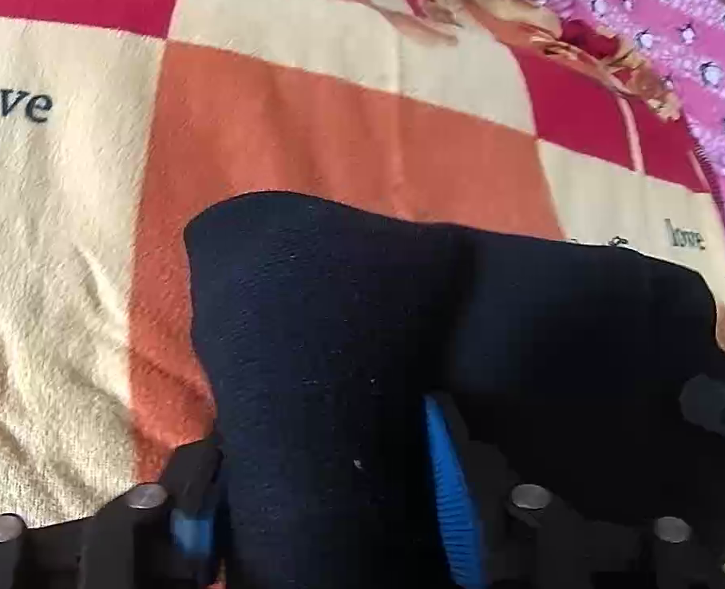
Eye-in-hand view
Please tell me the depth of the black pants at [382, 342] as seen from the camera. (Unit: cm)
Looks like 11.1 cm.
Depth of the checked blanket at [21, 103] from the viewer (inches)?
Somewhere near 6.8 in.
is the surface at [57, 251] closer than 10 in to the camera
yes
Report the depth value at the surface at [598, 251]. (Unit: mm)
157 mm or so.
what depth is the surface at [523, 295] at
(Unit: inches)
5.5 in or so.
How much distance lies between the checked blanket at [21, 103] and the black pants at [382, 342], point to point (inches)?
Approximately 7.7 in.
